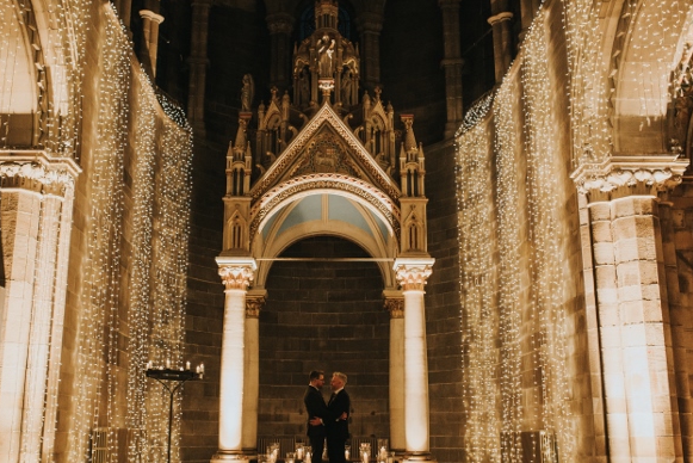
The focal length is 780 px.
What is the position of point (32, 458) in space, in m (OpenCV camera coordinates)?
(-4.25, 3.08, 10.40)

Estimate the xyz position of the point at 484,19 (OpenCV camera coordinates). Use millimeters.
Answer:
(3492, -5347, 19729)

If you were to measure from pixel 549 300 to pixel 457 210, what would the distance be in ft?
19.4

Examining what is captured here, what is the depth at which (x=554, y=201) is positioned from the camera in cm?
1271

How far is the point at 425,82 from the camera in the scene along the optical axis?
20527mm

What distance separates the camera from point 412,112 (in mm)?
20355

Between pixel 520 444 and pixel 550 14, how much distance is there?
25.1 feet

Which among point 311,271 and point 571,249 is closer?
point 571,249

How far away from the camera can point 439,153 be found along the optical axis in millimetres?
19234

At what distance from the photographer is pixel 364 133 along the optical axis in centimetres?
1652

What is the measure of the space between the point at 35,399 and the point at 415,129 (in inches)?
490

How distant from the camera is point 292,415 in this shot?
19.5 metres

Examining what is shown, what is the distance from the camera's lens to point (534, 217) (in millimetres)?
13797

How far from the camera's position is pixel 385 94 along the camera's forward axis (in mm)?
20922

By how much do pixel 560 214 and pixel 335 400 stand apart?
463cm

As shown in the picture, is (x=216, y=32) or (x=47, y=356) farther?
(x=216, y=32)

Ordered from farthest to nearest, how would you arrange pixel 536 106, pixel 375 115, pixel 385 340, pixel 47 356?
pixel 385 340, pixel 375 115, pixel 536 106, pixel 47 356

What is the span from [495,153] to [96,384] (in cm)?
939

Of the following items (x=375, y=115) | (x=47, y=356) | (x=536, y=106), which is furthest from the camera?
(x=375, y=115)

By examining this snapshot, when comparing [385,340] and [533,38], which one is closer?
[533,38]

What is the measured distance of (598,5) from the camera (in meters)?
11.1

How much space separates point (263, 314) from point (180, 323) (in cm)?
280

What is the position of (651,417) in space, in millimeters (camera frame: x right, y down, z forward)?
(4030, 2449, 10321)
